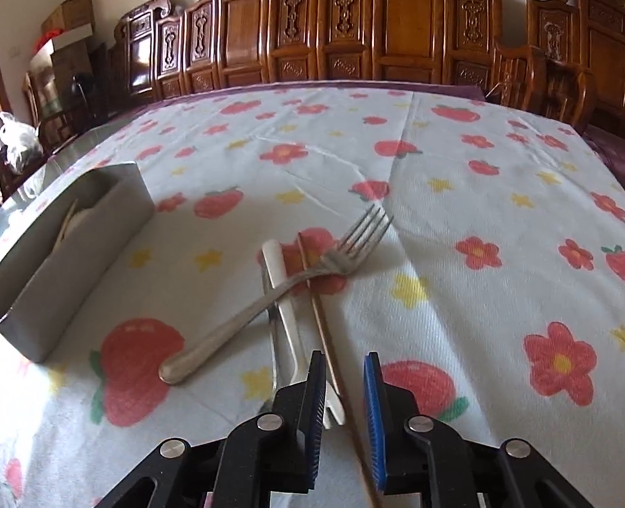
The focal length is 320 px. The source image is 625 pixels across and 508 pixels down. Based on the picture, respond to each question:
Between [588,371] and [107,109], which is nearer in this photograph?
[588,371]

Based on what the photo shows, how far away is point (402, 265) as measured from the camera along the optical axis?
0.206 metres

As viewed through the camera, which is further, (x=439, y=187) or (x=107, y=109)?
(x=107, y=109)

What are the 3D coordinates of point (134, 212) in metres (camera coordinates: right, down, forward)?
(-0.175, -0.044, 0.275)

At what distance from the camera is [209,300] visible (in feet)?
0.671

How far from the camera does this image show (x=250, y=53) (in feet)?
3.912

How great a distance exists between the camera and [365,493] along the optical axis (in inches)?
4.26

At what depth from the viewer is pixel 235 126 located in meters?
0.463

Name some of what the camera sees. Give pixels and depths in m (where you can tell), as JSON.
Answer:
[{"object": "bag", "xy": [19, 137]}, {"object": "crossing fork", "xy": [265, 306], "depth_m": 0.187}, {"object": "brown chopstick", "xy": [341, 390], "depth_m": 0.147}]

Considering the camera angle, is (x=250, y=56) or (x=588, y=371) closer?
(x=588, y=371)

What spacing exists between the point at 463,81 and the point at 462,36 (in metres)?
0.187

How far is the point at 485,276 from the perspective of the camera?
19.1 cm

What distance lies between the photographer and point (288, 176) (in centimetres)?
31.2

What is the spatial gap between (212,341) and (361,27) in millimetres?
1266

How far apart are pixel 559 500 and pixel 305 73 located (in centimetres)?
139.5

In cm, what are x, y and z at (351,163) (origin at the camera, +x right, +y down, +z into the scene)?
(3.9, -9.4, 31.9)

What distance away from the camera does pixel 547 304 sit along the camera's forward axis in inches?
6.52

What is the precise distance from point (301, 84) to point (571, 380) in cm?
124.3
